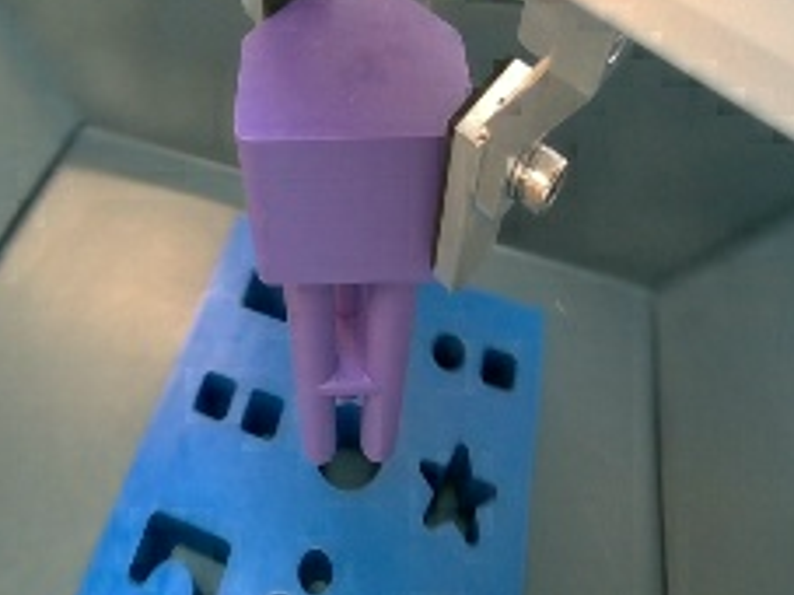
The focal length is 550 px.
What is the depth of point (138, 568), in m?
0.307
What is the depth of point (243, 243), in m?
0.402
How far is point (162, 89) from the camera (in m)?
0.491
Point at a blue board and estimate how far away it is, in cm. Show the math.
Pixel: (236, 572)
Edge pixels: (145, 444), (521, 554)
Apparent size = sqrt((521 - 145)^2 + (554 - 444)^2) = 392 px
True size: about 22.5 cm
Distance = focal length * true size / apparent size = 550 * 22.5 / 392 = 31.6 cm
